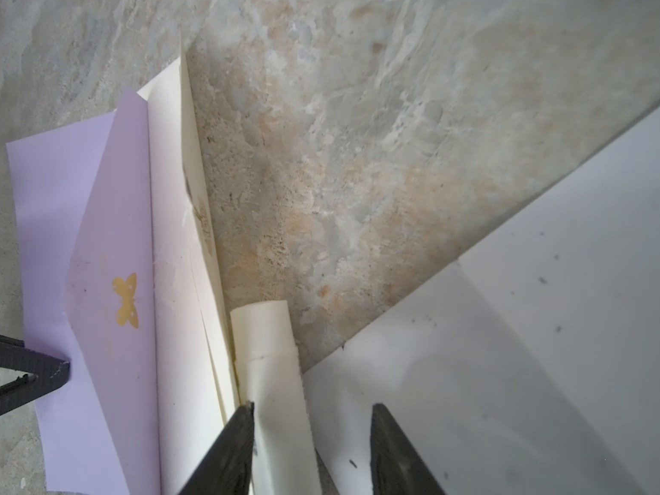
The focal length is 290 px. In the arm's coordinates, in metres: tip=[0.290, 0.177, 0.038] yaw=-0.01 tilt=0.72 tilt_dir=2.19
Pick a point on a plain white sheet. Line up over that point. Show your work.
Plain white sheet: pixel (554, 337)
Where the gripper would land: (330, 397)
Offset right in the picture ≈ 0.073 m
Offset up in the picture ≈ 0.027 m
Picture right, in the arm's axes = (cos(yaw), sin(yaw)) = (cos(-0.01), sin(-0.01)) = (1.000, -0.010)
Picture up, in the arm's axes = (-sin(yaw), cos(yaw)) = (0.010, 1.000)
Move = offset right × picture right + offset up × picture up = 0.073 × (1.000, -0.010) + 0.027 × (0.010, 1.000) = (0.073, 0.026) m
Goal = tip + move = (0.290, 0.177) + (0.073, 0.026) = (0.363, 0.203) m
Distance to move = √(0.073² + 0.026²) = 0.077 m
Lined up before moving (within 0.02 m)? 0.077 ≥ 0.02, so no
